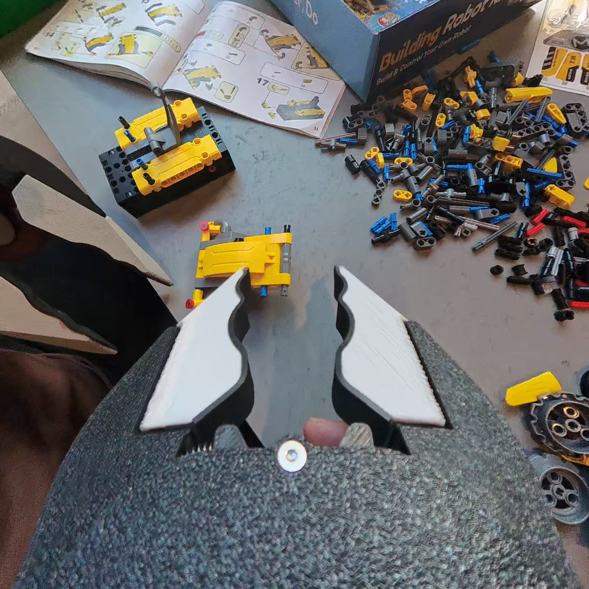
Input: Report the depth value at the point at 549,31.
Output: 25.7 cm.
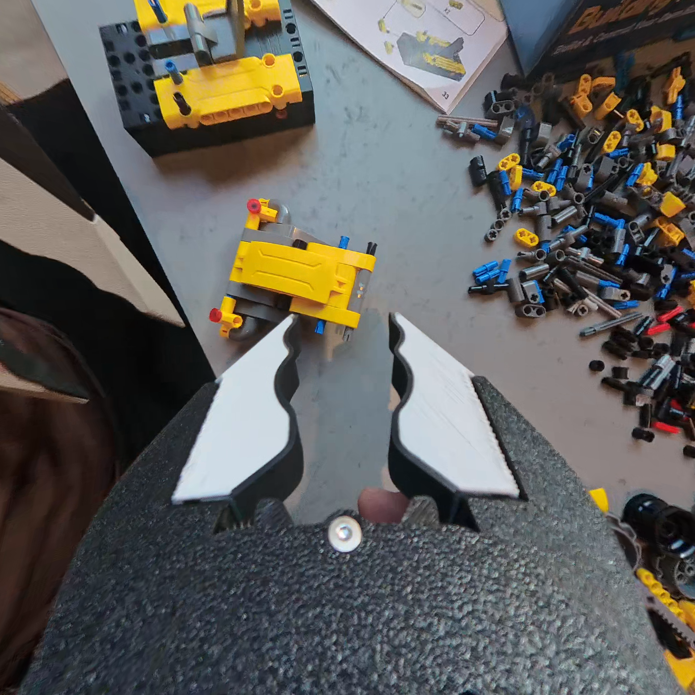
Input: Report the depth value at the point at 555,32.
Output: 16.5 cm.
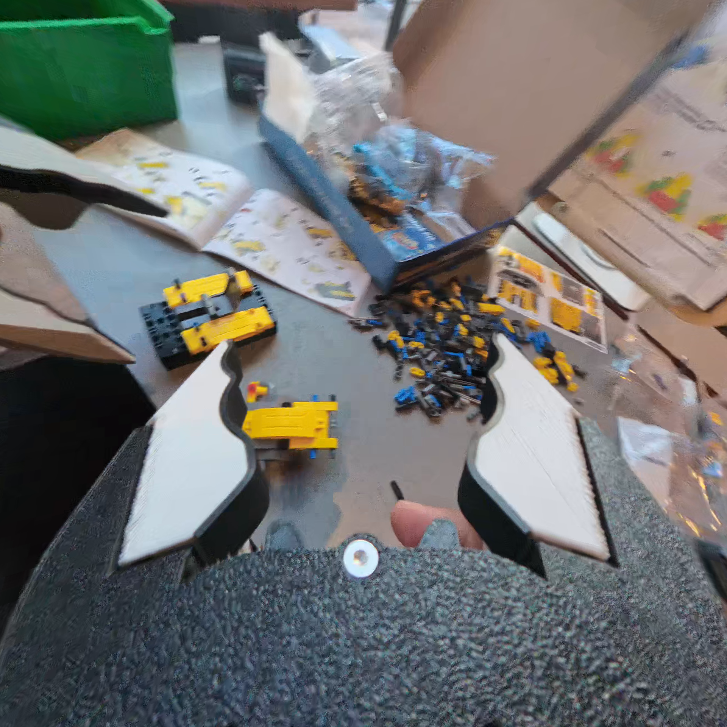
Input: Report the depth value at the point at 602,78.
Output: 37.3 cm.
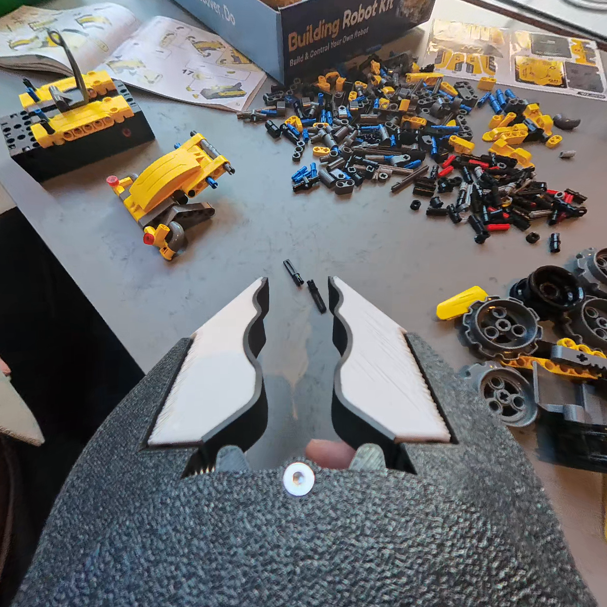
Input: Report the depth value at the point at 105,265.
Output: 19.3 cm.
